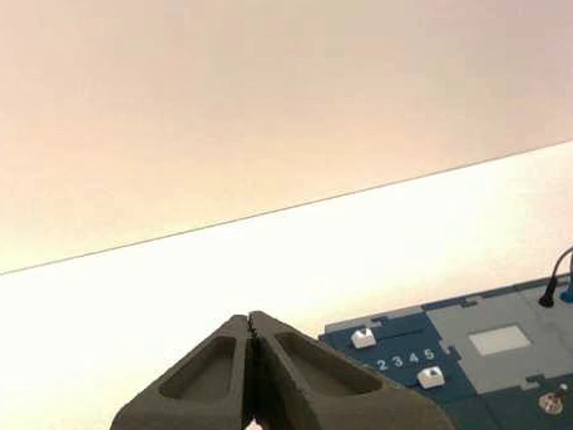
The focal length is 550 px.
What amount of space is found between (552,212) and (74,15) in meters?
0.686

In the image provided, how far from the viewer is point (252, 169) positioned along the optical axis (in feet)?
2.608

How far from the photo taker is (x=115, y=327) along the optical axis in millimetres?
660

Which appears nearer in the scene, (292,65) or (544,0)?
(292,65)

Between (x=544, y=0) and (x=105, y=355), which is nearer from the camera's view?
(x=105, y=355)

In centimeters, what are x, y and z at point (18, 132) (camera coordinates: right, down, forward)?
(-33.5, -10.4, 64.6)

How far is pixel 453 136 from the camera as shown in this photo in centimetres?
88.5

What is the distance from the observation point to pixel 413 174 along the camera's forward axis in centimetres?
90.1

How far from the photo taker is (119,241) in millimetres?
784

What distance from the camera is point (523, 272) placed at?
2.377ft

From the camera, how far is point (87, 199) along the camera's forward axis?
72.8cm

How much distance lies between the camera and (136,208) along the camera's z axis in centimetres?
76.3

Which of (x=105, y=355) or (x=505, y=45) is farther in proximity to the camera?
(x=505, y=45)

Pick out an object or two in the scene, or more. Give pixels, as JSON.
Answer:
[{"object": "pale display window", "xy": [499, 339]}]

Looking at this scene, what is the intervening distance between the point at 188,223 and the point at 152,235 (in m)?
0.057

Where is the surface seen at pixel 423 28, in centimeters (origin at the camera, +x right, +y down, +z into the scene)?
(17.7, -24.8, 76.4)

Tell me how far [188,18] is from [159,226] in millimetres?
299

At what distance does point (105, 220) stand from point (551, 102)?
0.706 metres
